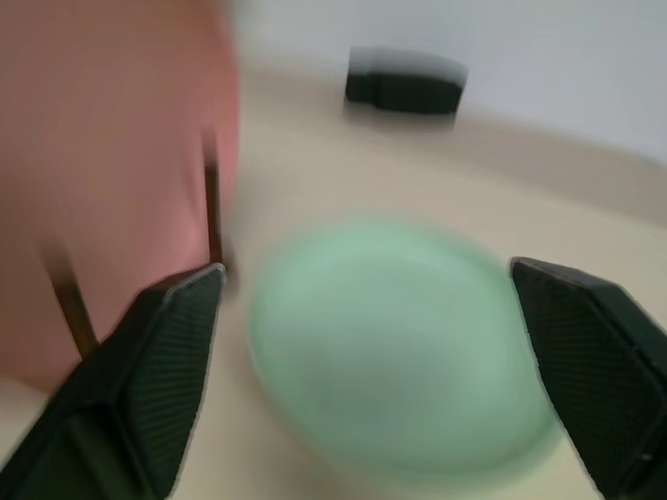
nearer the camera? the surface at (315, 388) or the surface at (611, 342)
the surface at (611, 342)
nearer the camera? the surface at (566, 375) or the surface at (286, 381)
the surface at (566, 375)
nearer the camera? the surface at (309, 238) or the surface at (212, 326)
the surface at (212, 326)
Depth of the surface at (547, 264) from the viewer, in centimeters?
9.2 centimetres
